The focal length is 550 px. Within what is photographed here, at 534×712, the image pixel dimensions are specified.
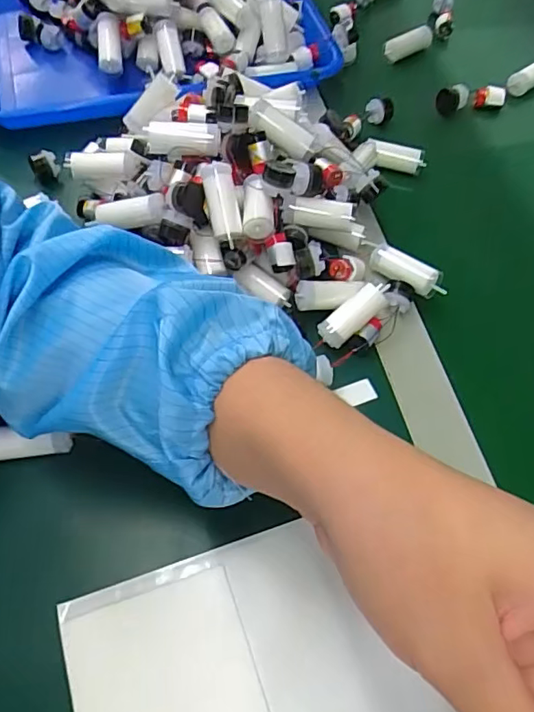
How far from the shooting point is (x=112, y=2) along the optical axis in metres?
0.480

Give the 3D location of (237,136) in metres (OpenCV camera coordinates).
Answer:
(-0.020, -0.152, 0.379)

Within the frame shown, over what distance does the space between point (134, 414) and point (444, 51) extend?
0.569 meters

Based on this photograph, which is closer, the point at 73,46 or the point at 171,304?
the point at 171,304

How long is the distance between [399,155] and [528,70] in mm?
196

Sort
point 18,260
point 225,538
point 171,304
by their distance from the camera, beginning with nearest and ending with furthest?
point 171,304, point 18,260, point 225,538

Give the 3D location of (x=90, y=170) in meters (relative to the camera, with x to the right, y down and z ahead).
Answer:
(-0.135, -0.142, 0.417)

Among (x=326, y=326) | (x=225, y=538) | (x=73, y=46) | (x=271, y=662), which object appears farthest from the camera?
(x=73, y=46)

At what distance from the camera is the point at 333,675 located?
0.916 ft

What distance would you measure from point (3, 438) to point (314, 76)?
0.408m

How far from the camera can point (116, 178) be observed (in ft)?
1.364

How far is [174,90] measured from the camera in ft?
1.418

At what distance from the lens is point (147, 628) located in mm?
288

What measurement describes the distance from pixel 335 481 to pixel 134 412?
0.347 feet

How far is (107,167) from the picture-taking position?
41.1cm

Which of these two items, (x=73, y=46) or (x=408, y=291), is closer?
(x=408, y=291)

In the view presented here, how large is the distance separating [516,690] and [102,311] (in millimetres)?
213

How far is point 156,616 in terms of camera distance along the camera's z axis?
0.290 meters

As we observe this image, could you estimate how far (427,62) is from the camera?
0.605 metres

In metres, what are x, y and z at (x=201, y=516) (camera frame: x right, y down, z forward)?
(-0.038, 0.094, 0.319)

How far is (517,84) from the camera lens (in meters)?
0.549

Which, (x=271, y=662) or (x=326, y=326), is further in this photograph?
(x=326, y=326)

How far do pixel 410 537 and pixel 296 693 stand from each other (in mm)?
157
